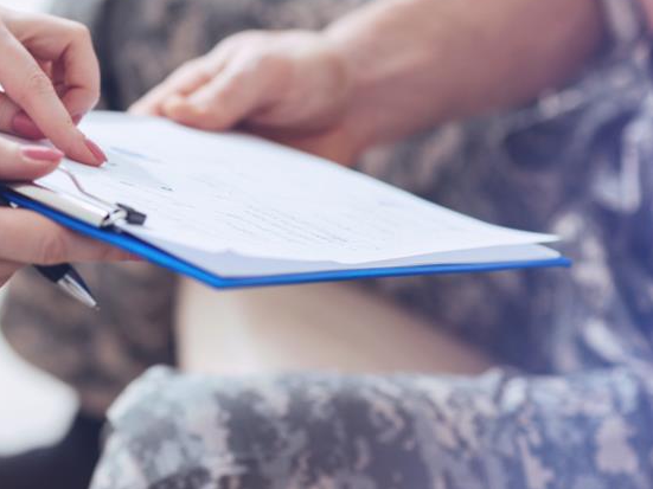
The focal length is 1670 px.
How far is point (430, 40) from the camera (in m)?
0.983
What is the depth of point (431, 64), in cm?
98.1
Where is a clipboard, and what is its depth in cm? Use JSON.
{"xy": [120, 214], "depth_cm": 63.2}
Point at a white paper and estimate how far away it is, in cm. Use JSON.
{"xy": [268, 201], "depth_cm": 71.8}
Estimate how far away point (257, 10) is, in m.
1.018
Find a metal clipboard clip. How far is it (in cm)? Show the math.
Position in the image: (82, 206)
Opposite edges: (10, 187), (143, 223)
Span in pixels = sqrt((143 - 10)^2 + (223 - 187)^2) = 138 px
True span ≈ 5.3 cm
Depth = focal length * true span / span in pixels = 1670 * 5.3 / 138 = 64.1 cm
